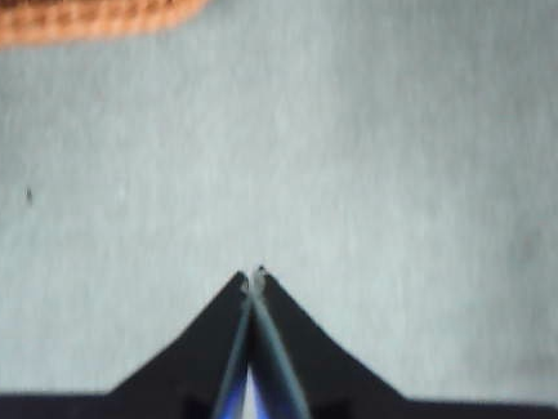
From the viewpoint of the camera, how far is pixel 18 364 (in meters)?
0.30

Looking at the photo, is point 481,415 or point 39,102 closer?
point 481,415

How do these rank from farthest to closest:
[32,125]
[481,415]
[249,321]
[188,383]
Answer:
[32,125]
[249,321]
[188,383]
[481,415]

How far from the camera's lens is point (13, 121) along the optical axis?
298 millimetres

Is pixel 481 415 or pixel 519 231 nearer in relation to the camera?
pixel 481 415

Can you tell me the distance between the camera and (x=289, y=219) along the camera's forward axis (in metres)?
0.31

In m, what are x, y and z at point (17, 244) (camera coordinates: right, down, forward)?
(-0.134, 0.018, 0.297)

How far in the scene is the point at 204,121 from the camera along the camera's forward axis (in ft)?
1.00

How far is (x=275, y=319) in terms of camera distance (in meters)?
0.10

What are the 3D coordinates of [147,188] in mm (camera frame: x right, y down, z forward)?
(-69, -11, 301)

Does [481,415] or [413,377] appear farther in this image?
[413,377]

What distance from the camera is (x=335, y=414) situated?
0.213ft

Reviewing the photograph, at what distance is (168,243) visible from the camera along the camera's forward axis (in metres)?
0.30

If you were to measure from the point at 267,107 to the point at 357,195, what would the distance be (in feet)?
0.22

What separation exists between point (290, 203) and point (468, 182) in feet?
0.31

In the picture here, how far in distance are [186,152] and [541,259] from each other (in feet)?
0.64

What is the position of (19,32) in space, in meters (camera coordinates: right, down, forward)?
(-0.108, -0.073, 0.235)

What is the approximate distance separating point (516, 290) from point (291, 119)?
0.485 ft

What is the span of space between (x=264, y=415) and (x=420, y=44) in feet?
0.82

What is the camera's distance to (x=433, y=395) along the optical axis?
1.017 feet

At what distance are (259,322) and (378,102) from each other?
22.3cm

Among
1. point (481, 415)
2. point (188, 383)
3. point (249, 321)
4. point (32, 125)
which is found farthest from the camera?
point (32, 125)

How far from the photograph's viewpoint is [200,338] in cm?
9.6
